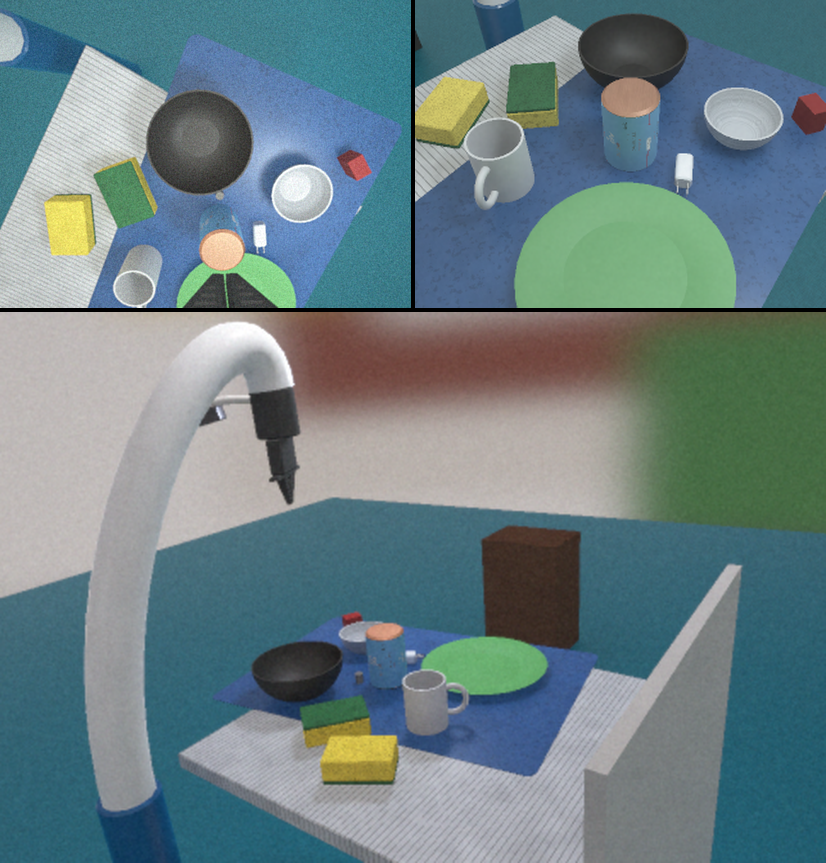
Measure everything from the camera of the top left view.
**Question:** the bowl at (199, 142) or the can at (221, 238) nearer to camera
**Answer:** can

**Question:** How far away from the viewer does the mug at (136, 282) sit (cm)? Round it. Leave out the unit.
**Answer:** 55

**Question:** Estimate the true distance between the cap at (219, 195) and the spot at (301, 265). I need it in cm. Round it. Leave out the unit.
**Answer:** 24

